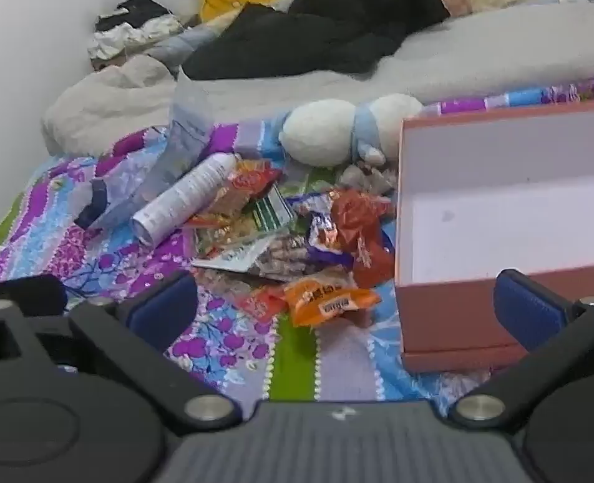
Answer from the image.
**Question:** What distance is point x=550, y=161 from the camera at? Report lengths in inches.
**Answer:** I'd say 22.1 in.

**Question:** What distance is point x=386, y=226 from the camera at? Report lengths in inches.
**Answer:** I'd say 23.5 in.

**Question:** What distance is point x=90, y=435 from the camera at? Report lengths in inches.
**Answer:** I'd say 2.1 in.

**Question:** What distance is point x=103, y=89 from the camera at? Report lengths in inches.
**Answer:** I'd say 41.6 in.

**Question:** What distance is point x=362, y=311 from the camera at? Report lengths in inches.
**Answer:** I'd say 19.8 in.

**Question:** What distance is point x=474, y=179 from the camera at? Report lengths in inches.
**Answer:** I'd say 23.9 in.

